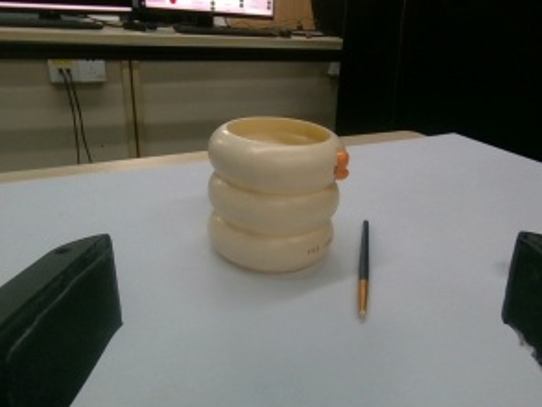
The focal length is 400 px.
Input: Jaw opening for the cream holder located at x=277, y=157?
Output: around 9.5 cm
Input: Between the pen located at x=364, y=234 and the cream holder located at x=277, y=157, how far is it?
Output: around 13.9 cm
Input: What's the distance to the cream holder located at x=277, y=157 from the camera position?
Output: around 26.0 cm
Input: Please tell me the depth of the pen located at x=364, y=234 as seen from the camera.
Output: around 36.0 cm
